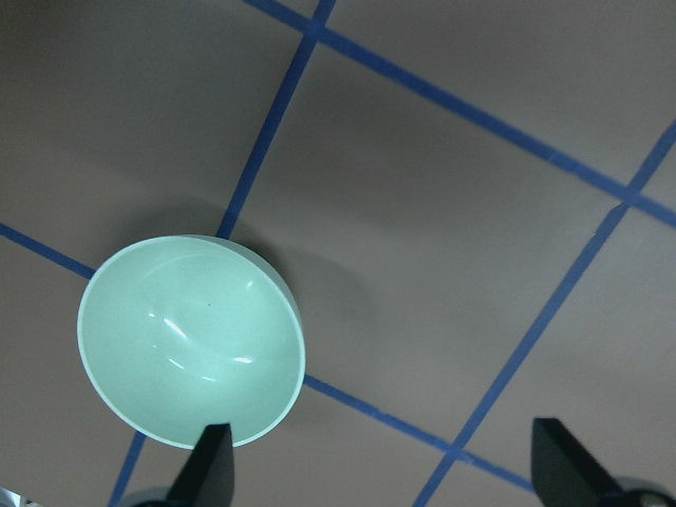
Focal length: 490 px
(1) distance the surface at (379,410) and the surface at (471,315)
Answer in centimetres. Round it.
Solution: 11 cm
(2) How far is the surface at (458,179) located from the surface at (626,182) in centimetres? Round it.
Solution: 11 cm
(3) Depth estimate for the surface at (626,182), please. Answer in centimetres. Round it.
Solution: 33 cm
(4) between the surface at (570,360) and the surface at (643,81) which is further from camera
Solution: the surface at (570,360)
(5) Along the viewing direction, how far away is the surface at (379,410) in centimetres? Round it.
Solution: 39 cm
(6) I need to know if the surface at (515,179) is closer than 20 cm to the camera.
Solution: no
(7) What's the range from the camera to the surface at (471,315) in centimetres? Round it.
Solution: 36 cm
